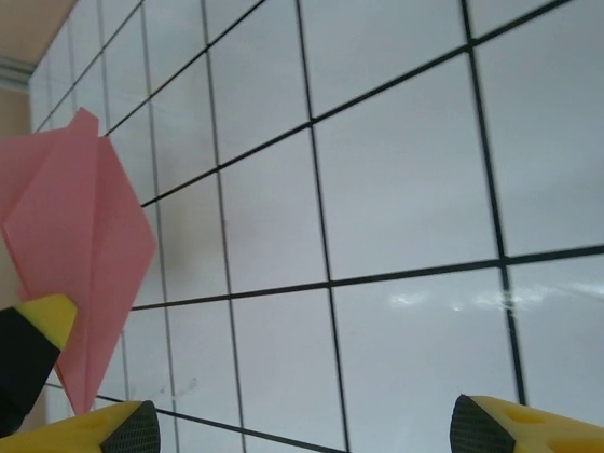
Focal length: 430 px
How far ahead of your fingertips is the slim pink-red paper plane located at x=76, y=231, counting only the way the gripper faces? Give it in centimeters. Roughly is fine. Answer in a sentence.
Answer:
The axial distance from the jaws to the slim pink-red paper plane is 19 cm.
how much do we shift the wrist sideways to center the fingers on the slim pink-red paper plane
Give it in centimeters. Roughly is fine. Answer in a sentence.
Answer:
The horizontal offset in the image from the tool tip to the slim pink-red paper plane is 15 cm to the left.
